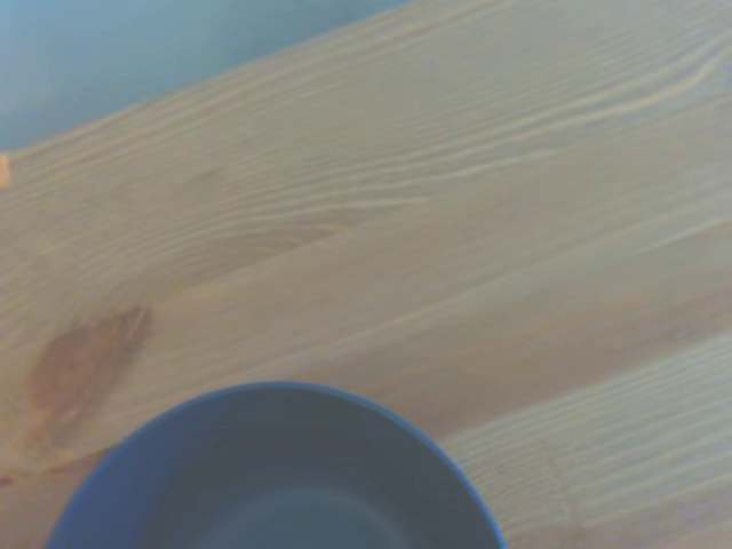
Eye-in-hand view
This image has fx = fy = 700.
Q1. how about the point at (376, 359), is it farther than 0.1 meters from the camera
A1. Yep

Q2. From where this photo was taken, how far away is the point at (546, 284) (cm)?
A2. 24.9 centimeters

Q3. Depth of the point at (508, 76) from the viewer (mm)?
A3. 281 millimeters

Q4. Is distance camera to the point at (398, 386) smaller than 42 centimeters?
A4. Yep

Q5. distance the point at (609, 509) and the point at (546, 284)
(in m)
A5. 0.077 meters

